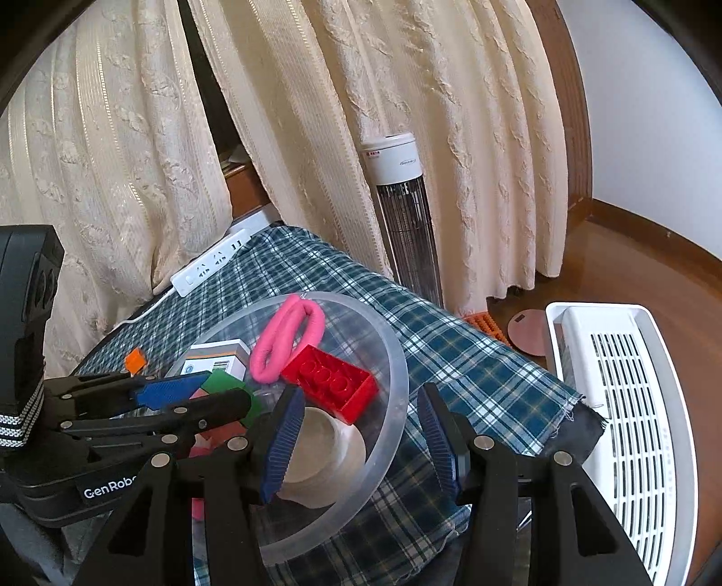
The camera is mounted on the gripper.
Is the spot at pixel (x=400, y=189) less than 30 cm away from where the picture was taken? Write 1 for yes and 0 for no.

0

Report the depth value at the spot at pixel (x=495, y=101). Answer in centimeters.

Roughly 62.2 cm.

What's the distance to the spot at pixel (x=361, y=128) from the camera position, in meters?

Roughly 0.516 m.

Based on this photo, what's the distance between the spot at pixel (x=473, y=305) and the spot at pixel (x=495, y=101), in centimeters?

Roughly 75.2 cm.

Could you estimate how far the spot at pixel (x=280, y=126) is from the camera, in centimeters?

Roughly 46.4 cm.

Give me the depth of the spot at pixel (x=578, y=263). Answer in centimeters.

Roughly 124.9 cm.

